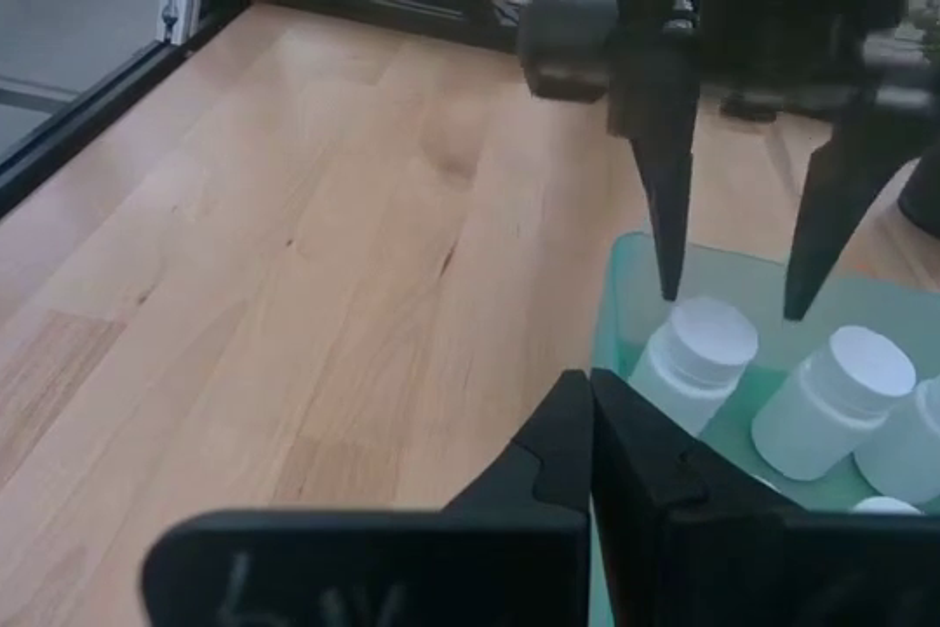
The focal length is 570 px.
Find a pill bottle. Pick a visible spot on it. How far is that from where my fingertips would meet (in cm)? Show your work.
Where the fingertips would meet: pixel (587, 411), depth ≈ 10.9 cm
Pill bottle: pixel (700, 349), depth ≈ 21.7 cm
Forward = object depth − fingertip depth = 21.7 − 10.9 = 10.8 cm
Right of the fingertips ≈ 5.4 cm
Down from the fingertips ≈ -0.5 cm
Total distance = √(forward² + right² + down²) = √(10.8² + 5.4² + (-0.5)²) = 12.1 cm
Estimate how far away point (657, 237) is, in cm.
21.0
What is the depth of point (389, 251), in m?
0.324
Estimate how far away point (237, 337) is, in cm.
26.7
